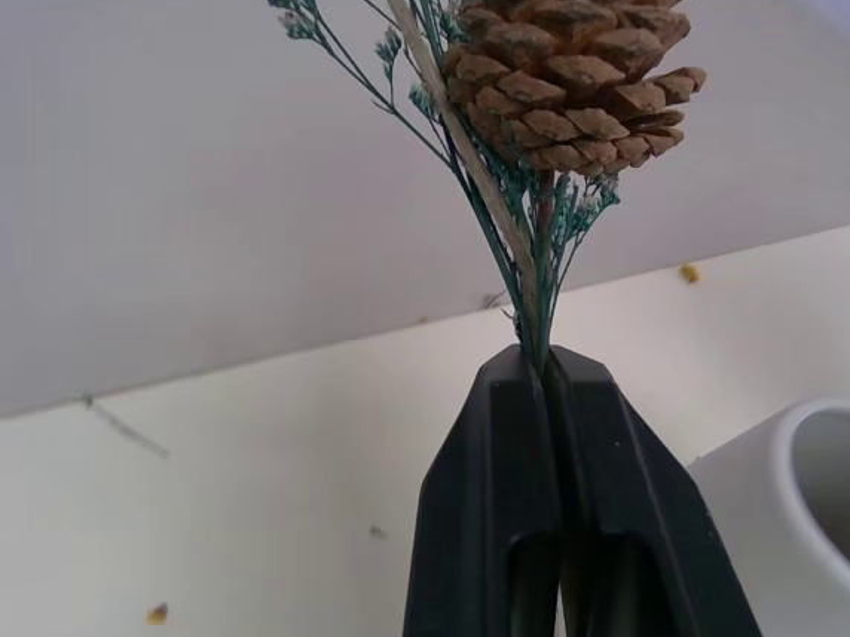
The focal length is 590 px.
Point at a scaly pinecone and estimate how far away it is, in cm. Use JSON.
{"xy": [574, 64], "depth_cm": 8.5}
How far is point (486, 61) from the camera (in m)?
0.089
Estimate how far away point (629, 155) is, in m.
0.090
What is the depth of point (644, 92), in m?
0.087
